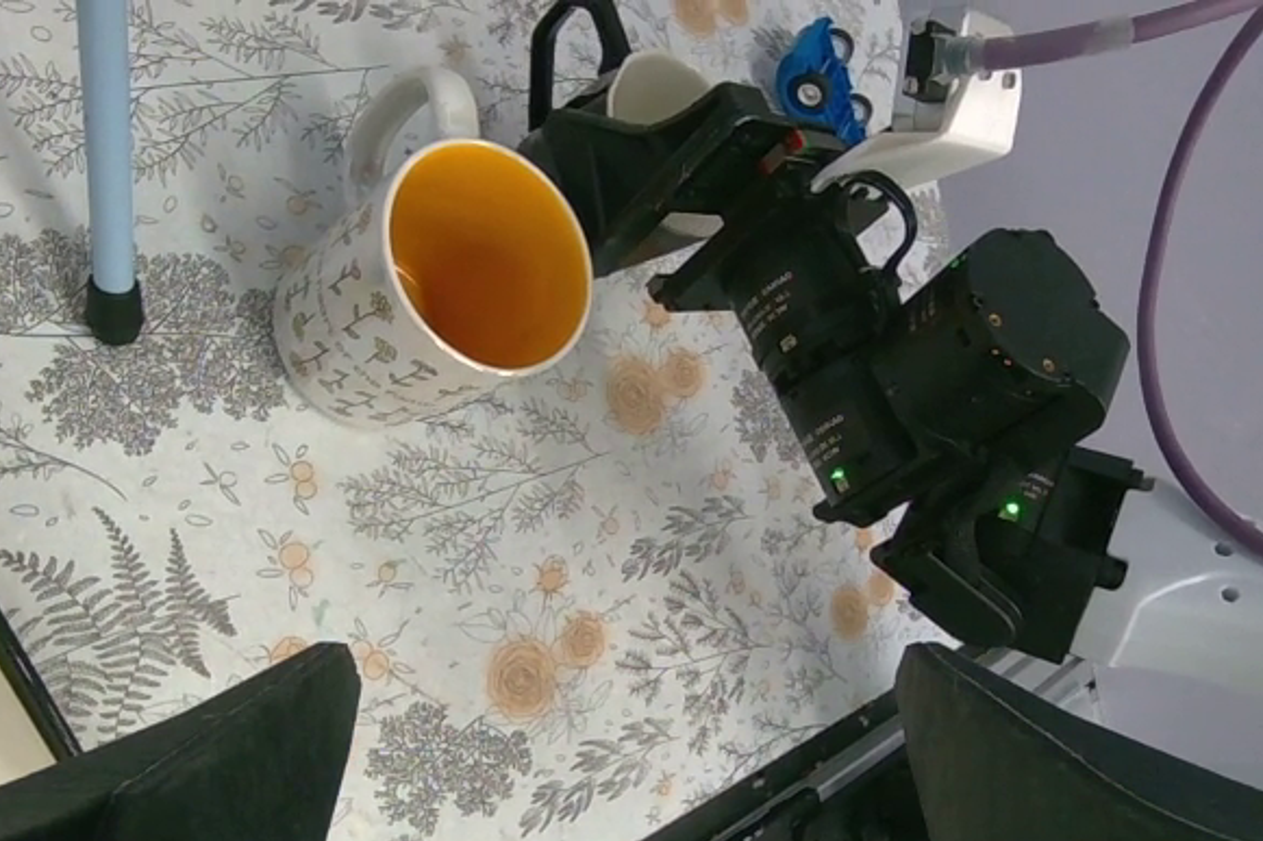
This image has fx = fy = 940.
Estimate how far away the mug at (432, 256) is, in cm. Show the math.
True size ≈ 13.4 cm
Edges: (290, 380), (535, 168)
Size in the image = sqrt((535 - 290)^2 + (380 - 168)^2) = 324 px
Distance from the camera = focal length * true size / size in the image = 940 * 13.4 / 324 = 38.9 cm
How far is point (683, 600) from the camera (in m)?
0.540
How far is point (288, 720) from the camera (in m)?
0.118
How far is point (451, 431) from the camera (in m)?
0.453
